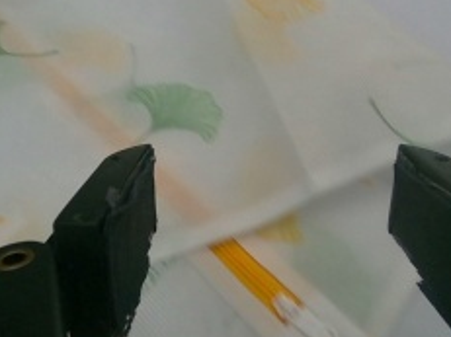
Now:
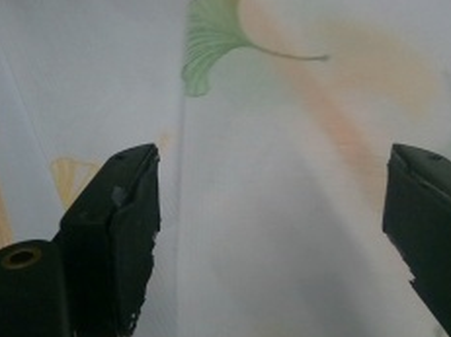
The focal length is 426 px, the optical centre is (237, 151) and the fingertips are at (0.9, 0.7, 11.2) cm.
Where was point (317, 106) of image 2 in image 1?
[50, 79]
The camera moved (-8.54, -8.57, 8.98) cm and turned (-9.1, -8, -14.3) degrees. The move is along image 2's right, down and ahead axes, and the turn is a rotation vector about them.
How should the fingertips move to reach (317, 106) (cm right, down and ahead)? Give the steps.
Match in image 1: (50, 79)
Lens distortion: small
With the camera's turn undone = (50, 79) rotated by (9.1, 8, 14.3) degrees = (141, -25)
Parallax in x = 141 − 317 = -176 px
Pixels from centre = 141 − 237 = -96 px
Depth = (focal length × move right − pixels from centre × move ahead) ÷ parallax = (426 × (-8.54) − (-96) × 8.98) ÷ (-176) = (-3638.04 − (-862.08)) ÷ (-176) = -2775.96 ÷ (-176) = 15.8 cm
Right of the camera = (x − centre x) × depth ÷ focal length = (317 − 237) × 15.8 ÷ 426 = 3.0 cm
Down from the camera = (y − centre y) × depth ÷ focal length = (106 − 151) × 15.8 ÷ 426 = -1.7 cm
Offset = (right, down, depth) − fingertips = (3.0, -1.7, 15.8) − (0.9, 0.7, 11.2) = (2.1, -2.4, 4.6) cm
Is that point where the fingertips would close? no
